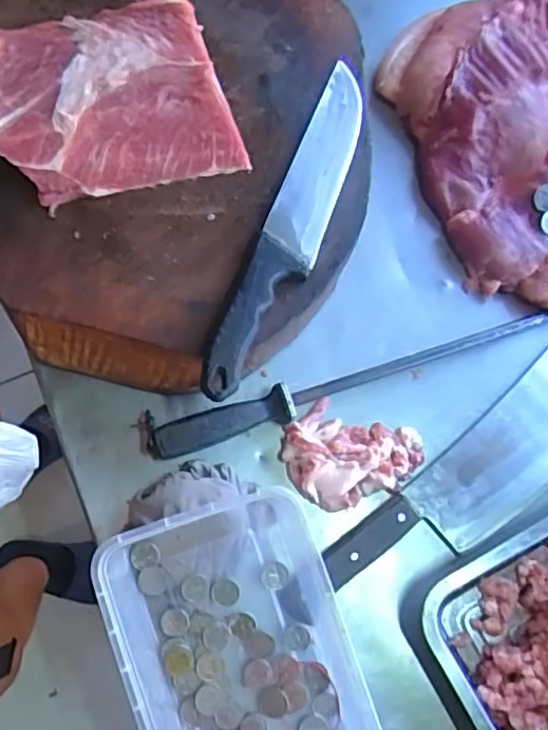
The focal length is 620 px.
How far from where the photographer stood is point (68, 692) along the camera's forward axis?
3.501ft

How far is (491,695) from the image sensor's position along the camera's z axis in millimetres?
503

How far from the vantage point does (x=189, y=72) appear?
0.458m

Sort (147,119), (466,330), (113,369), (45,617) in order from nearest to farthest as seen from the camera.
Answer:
(147,119) < (113,369) < (466,330) < (45,617)

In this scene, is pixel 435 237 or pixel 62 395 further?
pixel 435 237

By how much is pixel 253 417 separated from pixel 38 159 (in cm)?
26.7

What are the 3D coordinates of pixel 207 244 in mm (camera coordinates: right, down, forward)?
(-56, -97, 503)

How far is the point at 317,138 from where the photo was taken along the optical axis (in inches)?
21.14

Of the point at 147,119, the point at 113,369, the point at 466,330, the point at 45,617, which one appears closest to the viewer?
the point at 147,119

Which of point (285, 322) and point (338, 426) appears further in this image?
point (338, 426)

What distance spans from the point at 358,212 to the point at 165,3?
21.8 centimetres

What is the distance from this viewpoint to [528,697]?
1.603ft

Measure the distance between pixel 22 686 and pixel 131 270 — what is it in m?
0.921

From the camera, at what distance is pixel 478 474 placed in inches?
22.21

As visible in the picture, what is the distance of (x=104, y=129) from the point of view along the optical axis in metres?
0.453

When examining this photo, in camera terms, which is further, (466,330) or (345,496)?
(466,330)

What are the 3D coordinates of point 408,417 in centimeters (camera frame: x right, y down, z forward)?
(12.4, 5.0, 58.9)

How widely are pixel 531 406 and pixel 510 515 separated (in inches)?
4.04

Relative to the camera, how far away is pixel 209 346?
0.463m

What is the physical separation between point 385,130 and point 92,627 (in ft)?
3.098

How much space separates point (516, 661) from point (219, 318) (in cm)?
36.8

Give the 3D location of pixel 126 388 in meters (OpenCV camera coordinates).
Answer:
(-0.140, 0.023, 0.569)

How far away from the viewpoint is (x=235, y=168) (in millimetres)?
518
